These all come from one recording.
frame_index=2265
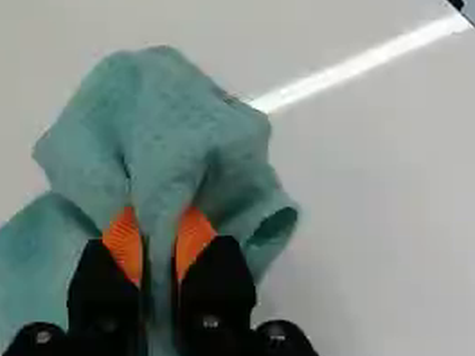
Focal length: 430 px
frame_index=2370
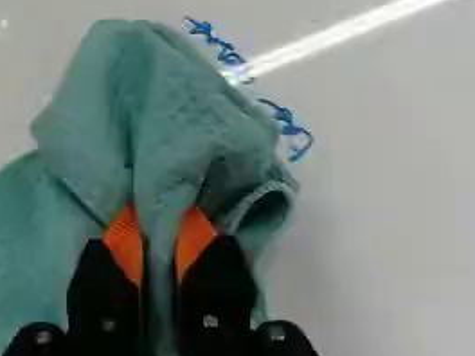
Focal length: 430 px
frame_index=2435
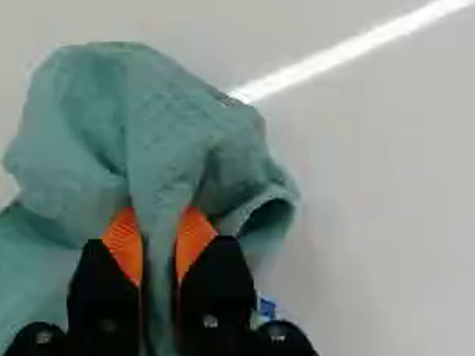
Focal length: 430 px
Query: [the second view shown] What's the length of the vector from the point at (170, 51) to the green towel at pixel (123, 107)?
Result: Best guess: 1.1 inches.
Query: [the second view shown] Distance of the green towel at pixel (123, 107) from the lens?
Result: Depth: 6.2 inches.
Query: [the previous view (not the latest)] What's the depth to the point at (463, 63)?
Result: I'd say 10.1 inches.
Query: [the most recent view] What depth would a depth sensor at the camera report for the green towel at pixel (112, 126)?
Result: Roughly 6.2 inches.
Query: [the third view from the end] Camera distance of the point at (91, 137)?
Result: I'd say 6.4 inches.
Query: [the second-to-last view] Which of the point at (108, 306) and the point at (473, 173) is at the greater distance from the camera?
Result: The point at (473, 173) is further.
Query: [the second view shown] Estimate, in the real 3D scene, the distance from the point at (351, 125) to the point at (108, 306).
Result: 6.6 inches
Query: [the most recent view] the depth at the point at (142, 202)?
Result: That's 5.4 inches.
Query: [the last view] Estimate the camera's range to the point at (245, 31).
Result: It's roughly 10.0 inches from the lens.
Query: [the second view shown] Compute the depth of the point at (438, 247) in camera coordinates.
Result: Depth: 9.0 inches.
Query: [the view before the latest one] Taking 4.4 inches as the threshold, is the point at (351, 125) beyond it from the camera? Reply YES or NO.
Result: YES
